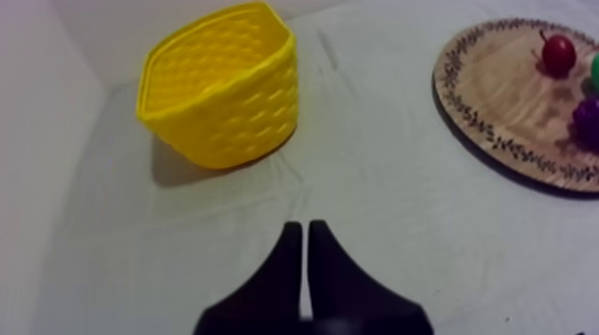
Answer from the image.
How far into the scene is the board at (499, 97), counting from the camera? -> Close to 35.7 centimetres.
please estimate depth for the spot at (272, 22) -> 41.9 centimetres or so.
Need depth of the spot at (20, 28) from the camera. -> 42.0 centimetres or so.
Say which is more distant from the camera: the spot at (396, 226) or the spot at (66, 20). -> I think the spot at (66, 20).
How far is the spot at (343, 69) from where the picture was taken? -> It's roughly 48.1 centimetres from the lens.
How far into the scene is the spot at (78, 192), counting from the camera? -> 48.4 centimetres.
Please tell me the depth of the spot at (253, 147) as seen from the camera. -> Around 38.4 centimetres.
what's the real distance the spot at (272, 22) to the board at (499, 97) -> That's roughly 30.1 centimetres.
